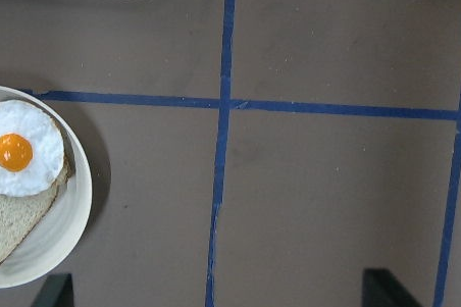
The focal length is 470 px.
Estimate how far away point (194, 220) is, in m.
0.48
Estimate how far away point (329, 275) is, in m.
0.49
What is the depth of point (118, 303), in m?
0.49
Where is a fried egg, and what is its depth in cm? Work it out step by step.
Pixel: (15, 140)
Opposite edges: (16, 100), (16, 196)
Apparent size = 196 - 100 = 96 px
Physical size ~ 9.1 cm
Depth = focal length * physical size / apparent size = 470 * 9.1 / 96 = 44.6 cm
